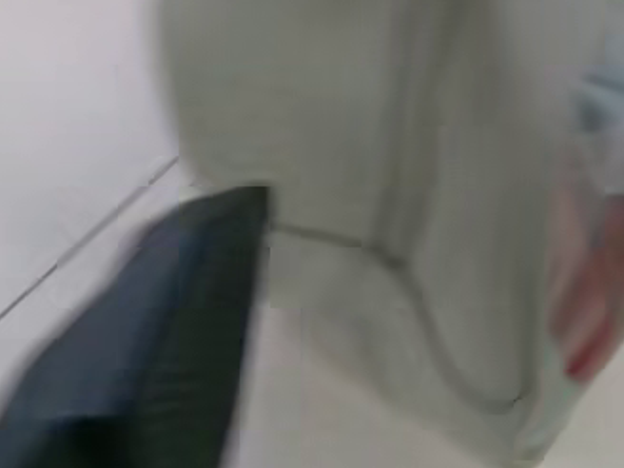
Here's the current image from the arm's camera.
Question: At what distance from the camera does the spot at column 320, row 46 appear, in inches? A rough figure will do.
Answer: 4 inches

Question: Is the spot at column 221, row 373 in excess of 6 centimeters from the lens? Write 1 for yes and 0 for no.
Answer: 1

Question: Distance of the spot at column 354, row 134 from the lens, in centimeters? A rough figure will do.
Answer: 12 centimeters

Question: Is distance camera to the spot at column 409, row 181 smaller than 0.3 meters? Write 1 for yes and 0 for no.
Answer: 1

